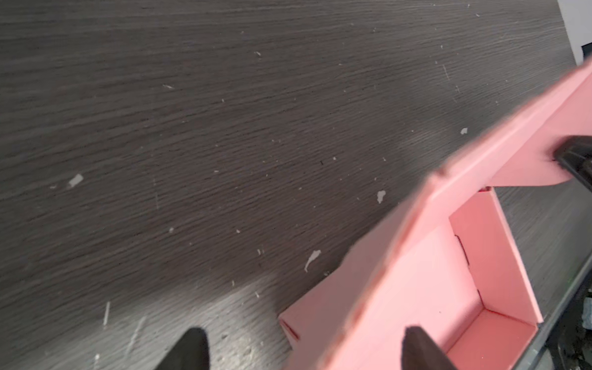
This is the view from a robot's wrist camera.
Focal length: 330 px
The surface at 68,67 — depth?
About 153 mm
does the camera sit more than 1000 mm from the surface at 544,22
Answer yes or no.
No
What's the distance between the surface at 24,230 and the surface at 225,161?
About 93 mm
How far away from the viewer does the surface at 217,187 sit?
About 186 mm
Is it the surface at 24,230 or the surface at 454,252 that's closer to the camera?
The surface at 24,230
The surface at 225,161 is less than 120 mm from camera, true? Answer yes or no.
No
Estimate how far from the lens the surface at 546,173 is.
About 178 mm
